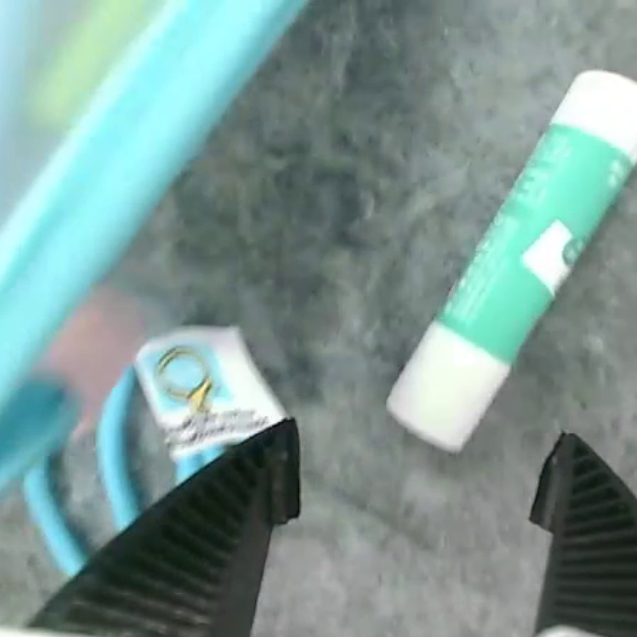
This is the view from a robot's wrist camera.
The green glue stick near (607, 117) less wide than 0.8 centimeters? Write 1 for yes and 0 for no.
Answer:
0
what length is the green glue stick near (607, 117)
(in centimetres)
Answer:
8.5 centimeters
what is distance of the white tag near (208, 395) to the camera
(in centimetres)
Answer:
14.7 centimeters
